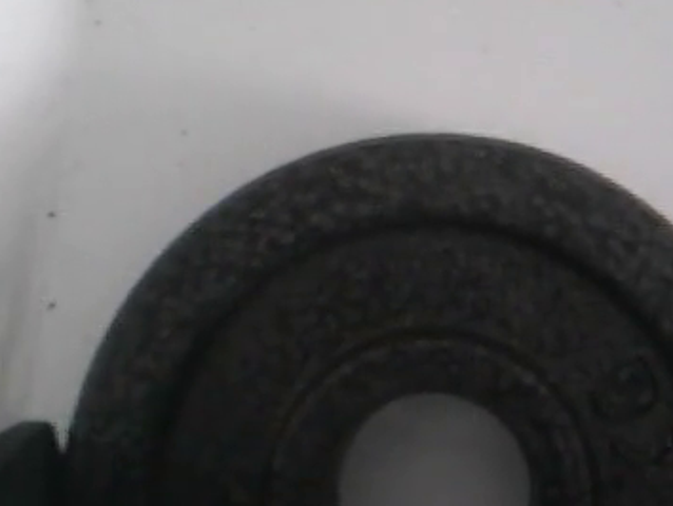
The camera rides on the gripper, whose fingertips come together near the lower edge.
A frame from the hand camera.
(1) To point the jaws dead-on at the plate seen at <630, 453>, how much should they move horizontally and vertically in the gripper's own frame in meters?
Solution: right by 0.019 / up by 0.009
